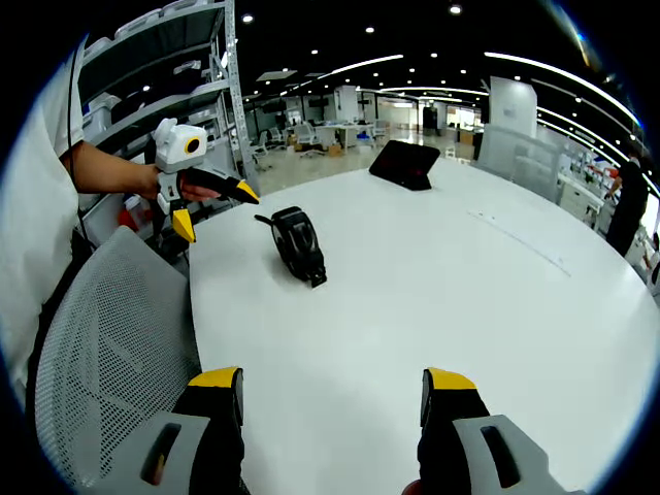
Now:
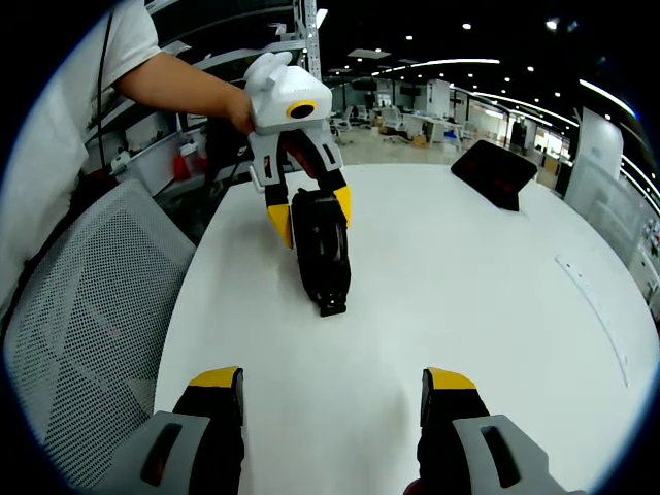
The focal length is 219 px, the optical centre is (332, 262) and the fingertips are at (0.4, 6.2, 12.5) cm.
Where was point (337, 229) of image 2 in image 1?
[309, 227]
